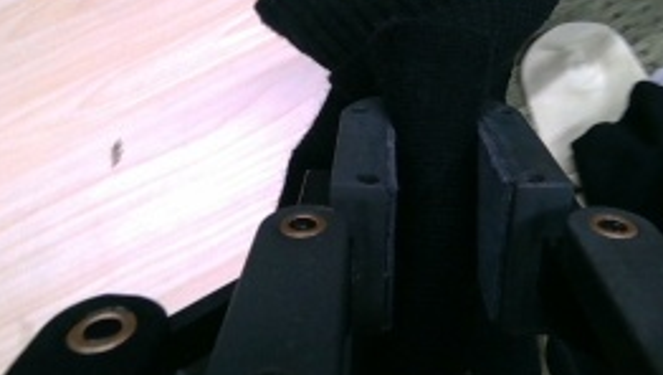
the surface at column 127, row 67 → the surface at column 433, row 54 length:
0.302 m.
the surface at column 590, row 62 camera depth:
0.333 m.
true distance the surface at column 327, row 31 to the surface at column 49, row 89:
0.292 m.
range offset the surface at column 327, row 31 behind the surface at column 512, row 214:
0.043 m.
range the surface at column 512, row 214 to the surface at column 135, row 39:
0.338 m.
